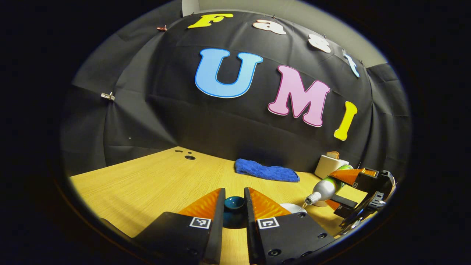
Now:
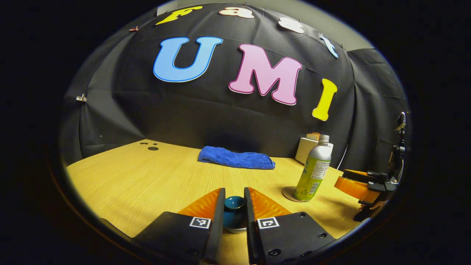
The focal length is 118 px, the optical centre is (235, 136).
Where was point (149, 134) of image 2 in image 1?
[182, 142]
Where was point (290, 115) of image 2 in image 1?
[316, 135]
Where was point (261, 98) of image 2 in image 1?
[294, 119]
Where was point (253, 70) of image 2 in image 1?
[289, 93]
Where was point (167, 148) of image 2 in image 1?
[204, 158]
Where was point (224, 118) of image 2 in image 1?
[260, 135]
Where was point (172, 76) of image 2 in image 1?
[215, 91]
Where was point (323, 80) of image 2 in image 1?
[346, 102]
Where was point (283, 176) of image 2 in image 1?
[306, 188]
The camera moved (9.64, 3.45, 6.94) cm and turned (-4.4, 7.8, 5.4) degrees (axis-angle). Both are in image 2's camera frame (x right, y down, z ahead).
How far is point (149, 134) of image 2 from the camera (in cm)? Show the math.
Match in image 1: (182, 142)
Lens distortion: too large to triangulate
Depth by eye ≈ 53.7 cm
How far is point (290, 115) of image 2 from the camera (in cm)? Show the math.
Match in image 1: (316, 135)
Lens distortion: too large to triangulate
Depth by eye ≈ 57.6 cm
